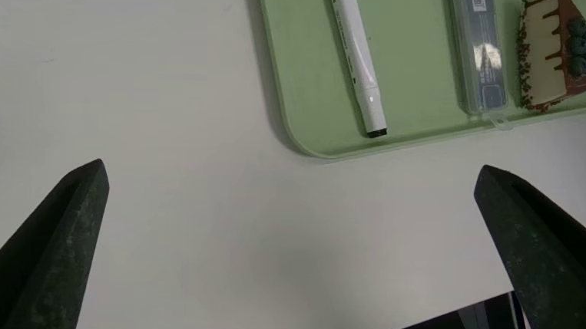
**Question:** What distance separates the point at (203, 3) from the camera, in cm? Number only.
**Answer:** 34.8

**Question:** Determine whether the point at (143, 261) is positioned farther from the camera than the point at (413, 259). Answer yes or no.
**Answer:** No.

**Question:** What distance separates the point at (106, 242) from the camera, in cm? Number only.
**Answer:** 30.7

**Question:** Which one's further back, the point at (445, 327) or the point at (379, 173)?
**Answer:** point at (445, 327)

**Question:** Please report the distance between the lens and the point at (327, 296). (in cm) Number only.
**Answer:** 36.5

